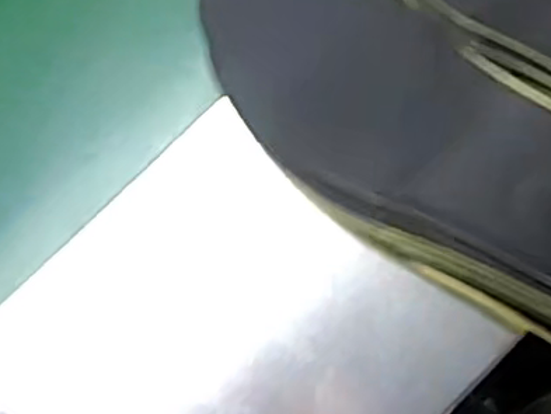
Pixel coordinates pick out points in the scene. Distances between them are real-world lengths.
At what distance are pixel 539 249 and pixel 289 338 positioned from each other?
0.168 metres

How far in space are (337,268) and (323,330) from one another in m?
0.039

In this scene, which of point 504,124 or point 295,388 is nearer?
point 504,124

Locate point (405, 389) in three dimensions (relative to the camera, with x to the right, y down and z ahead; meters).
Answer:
(0.080, 0.114, 0.504)

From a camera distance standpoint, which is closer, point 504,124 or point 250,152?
point 504,124

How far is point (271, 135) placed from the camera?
488mm

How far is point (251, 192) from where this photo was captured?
1.710 ft

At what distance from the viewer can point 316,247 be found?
510 millimetres

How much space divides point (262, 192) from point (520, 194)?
0.164 meters

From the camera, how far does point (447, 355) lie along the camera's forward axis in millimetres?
498

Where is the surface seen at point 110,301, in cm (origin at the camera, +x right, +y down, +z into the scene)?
(-10.0, 5.9, 53.0)

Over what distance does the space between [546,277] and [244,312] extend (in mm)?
190

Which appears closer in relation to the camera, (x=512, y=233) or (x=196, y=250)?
(x=512, y=233)

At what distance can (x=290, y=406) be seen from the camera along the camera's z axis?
1.666 feet

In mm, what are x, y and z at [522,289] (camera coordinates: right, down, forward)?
(137, 46, 445)

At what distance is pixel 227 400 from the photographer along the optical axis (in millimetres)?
513

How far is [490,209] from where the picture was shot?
44.0cm

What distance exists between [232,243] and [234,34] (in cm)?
12.5

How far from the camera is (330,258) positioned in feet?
1.660

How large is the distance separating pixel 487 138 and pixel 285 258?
148 millimetres

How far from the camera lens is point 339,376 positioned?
1.665 ft
